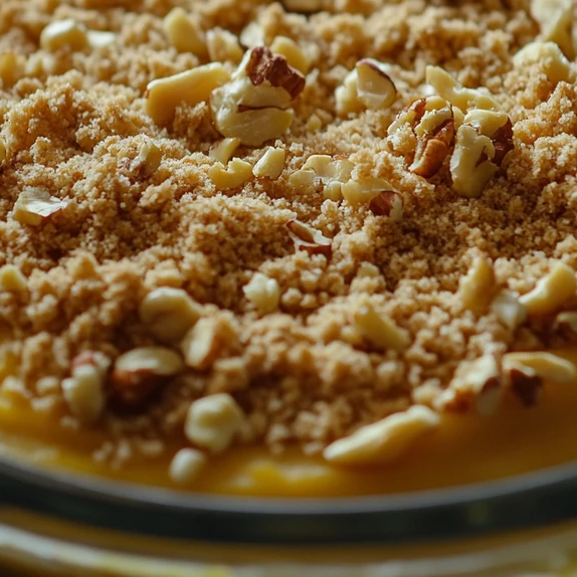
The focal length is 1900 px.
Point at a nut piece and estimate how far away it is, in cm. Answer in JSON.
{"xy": [382, 438], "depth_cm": 26.7}
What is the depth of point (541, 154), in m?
0.31
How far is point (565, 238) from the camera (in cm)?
29.9
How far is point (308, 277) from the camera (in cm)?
29.1
